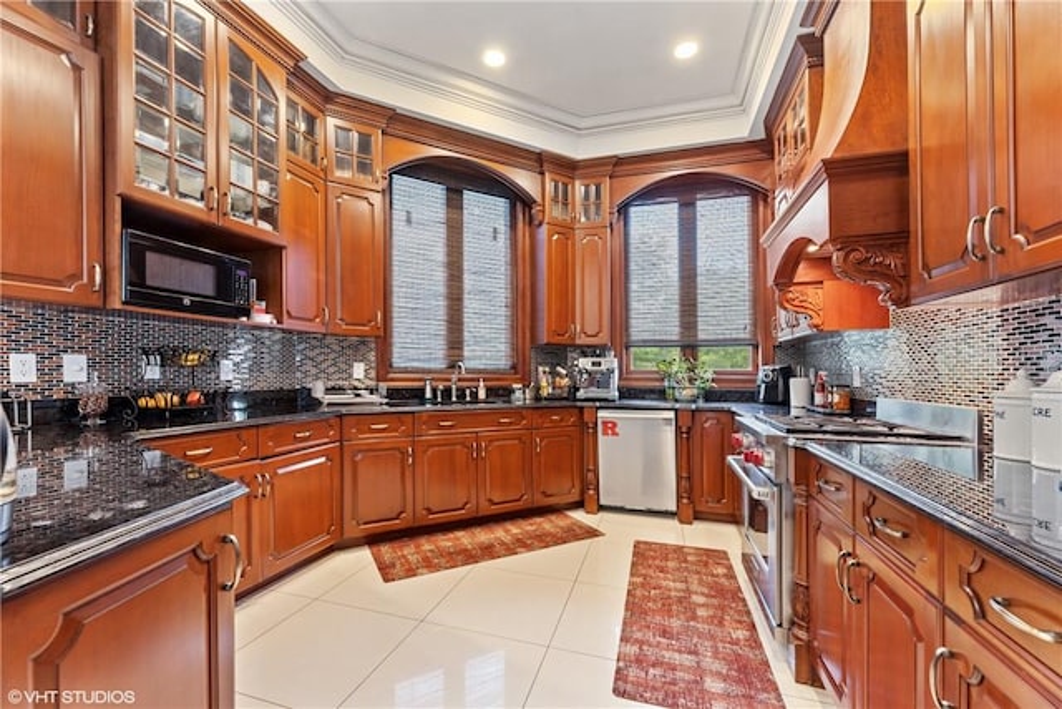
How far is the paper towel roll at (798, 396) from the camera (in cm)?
298.2
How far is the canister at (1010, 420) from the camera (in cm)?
133.1
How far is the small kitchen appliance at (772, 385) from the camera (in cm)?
351.0
